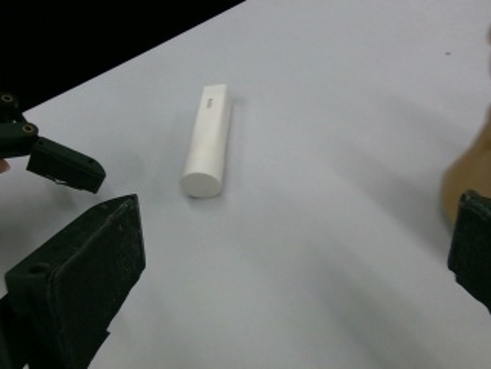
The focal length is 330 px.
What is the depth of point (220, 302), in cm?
16.7
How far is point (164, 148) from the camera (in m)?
0.245
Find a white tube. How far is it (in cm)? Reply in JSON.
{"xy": [201, 182], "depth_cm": 19.5}
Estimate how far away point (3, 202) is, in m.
0.239
